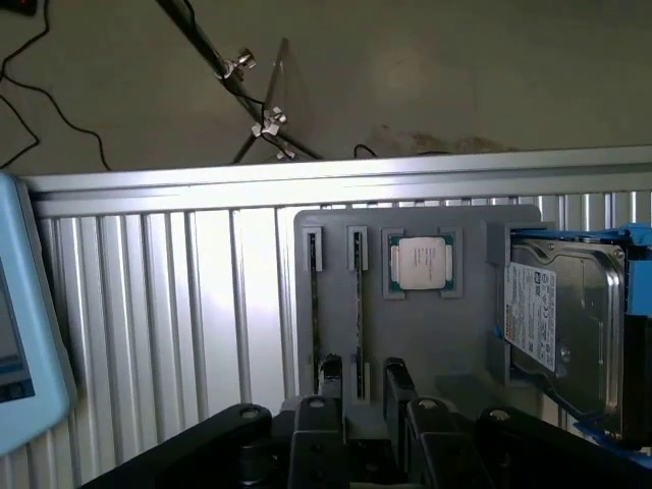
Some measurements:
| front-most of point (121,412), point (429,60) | point (121,412) |
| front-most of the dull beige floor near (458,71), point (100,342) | point (100,342) |
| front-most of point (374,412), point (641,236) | point (641,236) |
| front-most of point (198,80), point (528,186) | point (528,186) |
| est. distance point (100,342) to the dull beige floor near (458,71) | 1.16 m |
